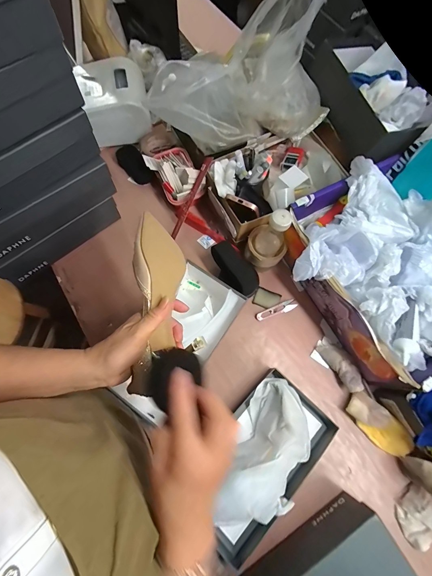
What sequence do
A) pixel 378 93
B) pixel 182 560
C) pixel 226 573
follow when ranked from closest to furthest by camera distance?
pixel 182 560 → pixel 226 573 → pixel 378 93

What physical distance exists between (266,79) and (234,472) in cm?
76.4

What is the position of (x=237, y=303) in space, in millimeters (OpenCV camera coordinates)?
(44, 33, 588)

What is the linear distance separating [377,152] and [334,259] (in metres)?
0.301

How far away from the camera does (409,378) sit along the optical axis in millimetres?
480

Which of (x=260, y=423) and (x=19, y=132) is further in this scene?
(x=260, y=423)

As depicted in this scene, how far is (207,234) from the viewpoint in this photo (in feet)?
2.290

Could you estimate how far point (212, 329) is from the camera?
1.764 ft

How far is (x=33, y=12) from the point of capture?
301mm

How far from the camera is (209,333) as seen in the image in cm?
53.5

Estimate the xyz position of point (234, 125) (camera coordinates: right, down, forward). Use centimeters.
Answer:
(4.2, -38.0, 62.1)

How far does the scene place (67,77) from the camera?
0.385 metres

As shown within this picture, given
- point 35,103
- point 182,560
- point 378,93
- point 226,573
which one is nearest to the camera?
point 182,560

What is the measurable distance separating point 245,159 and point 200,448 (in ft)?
2.069

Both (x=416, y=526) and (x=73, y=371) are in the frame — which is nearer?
(x=73, y=371)

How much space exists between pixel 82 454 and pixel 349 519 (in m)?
0.471

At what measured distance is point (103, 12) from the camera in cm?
66.0

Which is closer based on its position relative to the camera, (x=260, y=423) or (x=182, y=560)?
(x=182, y=560)

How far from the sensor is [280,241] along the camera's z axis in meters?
0.582

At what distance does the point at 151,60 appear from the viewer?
754 millimetres

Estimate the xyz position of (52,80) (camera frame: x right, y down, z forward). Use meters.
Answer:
(-0.241, -0.305, 0.373)

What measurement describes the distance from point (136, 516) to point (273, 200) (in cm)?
62.5

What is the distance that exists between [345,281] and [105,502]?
0.499 m
